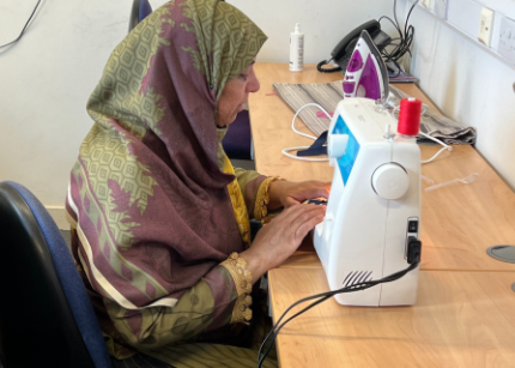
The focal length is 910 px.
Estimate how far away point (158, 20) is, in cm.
171.9
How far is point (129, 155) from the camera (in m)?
1.660
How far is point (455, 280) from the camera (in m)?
1.675
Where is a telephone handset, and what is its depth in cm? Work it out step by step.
Pixel: (350, 45)
Endpoints: (317, 69), (380, 28)
Size in pixels = sqrt((380 - 317)^2 + (69 - 28)^2) = 75 px
Actual size ≈ 22.1 cm
Depth = focal length * actual size / size in pixels = 910 * 22.1 / 75 = 268.1 cm
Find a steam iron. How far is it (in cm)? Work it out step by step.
Pixel: (366, 72)
Endpoints: (365, 30), (367, 98)
Size in pixels = sqrt((367 - 365)^2 + (98 - 30)^2) = 68 px
Actual size ≈ 17.0 cm
Depth = focal length * actual size / size in pixels = 910 * 17.0 / 68 = 227.5 cm
